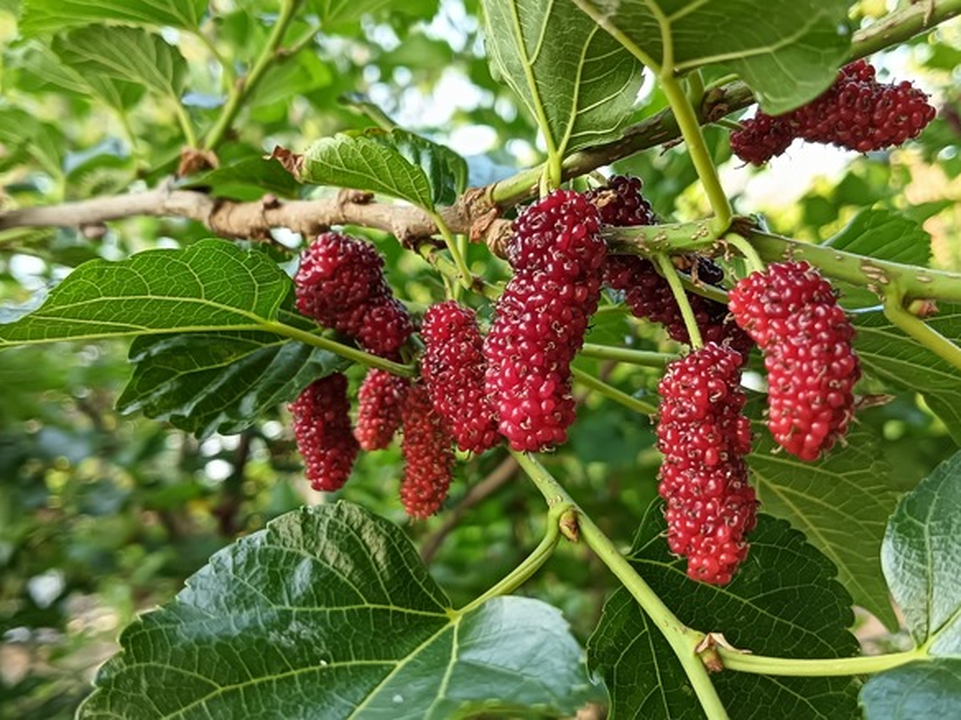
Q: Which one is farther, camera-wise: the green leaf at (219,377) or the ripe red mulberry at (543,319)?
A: The green leaf
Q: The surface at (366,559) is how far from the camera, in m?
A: 0.175 m
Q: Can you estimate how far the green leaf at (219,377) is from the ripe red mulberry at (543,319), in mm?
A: 78 mm
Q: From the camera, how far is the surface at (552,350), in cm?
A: 15.8 cm
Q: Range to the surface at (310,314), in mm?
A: 207 mm
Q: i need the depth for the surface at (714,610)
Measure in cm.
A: 18.2 cm
